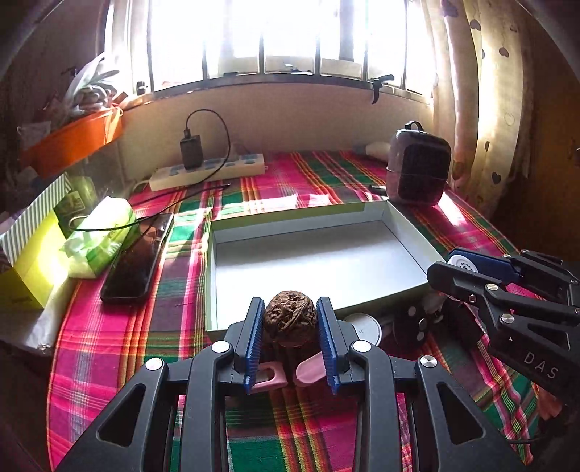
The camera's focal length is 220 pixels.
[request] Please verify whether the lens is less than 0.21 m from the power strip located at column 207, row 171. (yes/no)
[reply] no
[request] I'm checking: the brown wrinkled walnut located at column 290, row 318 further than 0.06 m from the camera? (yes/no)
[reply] yes
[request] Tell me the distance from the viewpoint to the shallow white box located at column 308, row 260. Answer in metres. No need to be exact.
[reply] 0.25
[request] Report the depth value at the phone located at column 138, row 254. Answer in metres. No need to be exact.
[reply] 0.24
